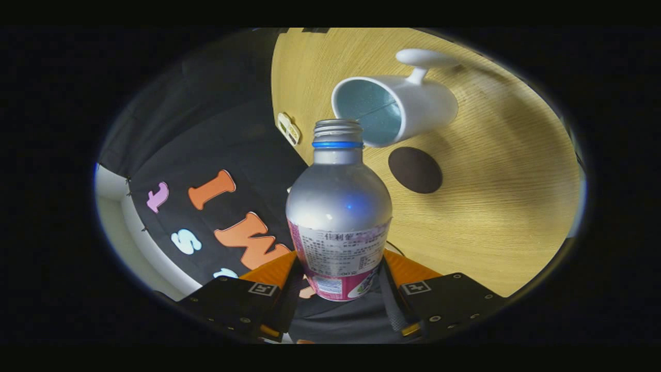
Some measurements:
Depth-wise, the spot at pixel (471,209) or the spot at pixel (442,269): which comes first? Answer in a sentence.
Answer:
When the spot at pixel (471,209) and the spot at pixel (442,269) are compared by distance to the camera, the closer is the spot at pixel (471,209).
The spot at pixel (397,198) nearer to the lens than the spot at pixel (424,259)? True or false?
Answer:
true
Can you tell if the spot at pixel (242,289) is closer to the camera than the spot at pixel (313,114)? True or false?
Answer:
true
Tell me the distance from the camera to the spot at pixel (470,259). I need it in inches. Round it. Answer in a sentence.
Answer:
Measured from the camera, the spot at pixel (470,259) is 8 inches away.
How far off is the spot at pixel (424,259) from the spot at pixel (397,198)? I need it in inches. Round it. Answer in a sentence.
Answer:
The spot at pixel (397,198) and the spot at pixel (424,259) sit about 9 inches from each other.
